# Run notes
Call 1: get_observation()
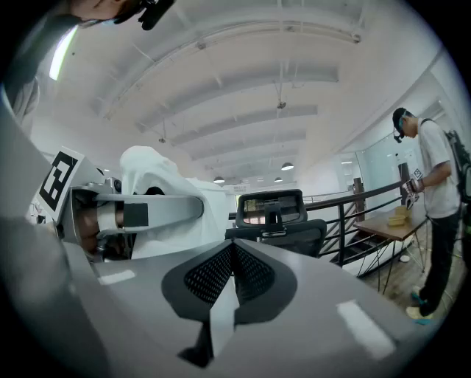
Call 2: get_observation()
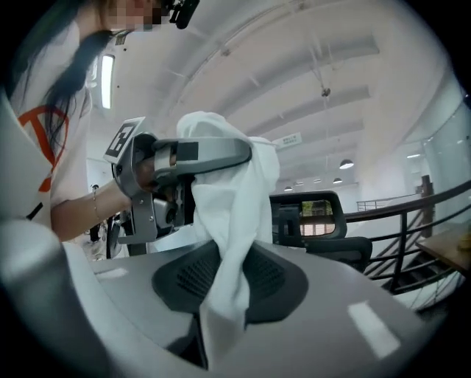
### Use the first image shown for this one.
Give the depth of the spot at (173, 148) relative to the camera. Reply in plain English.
From the lens, the spot at (173, 148) is about 417 centimetres away.

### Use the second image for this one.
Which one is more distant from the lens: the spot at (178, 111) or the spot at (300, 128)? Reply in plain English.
Measured from the camera, the farther of the spot at (178, 111) and the spot at (300, 128) is the spot at (300, 128).

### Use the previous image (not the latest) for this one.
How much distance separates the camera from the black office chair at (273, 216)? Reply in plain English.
The camera is separated from the black office chair at (273, 216) by 41 centimetres.

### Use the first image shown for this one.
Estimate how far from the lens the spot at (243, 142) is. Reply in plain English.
The camera is separated from the spot at (243, 142) by 460 centimetres.

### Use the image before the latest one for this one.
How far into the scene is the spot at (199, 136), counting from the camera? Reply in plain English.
The z-distance from the camera to the spot at (199, 136) is 378 centimetres.

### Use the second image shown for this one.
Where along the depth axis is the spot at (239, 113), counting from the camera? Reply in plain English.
The spot at (239, 113) sits 288 centimetres from the camera.

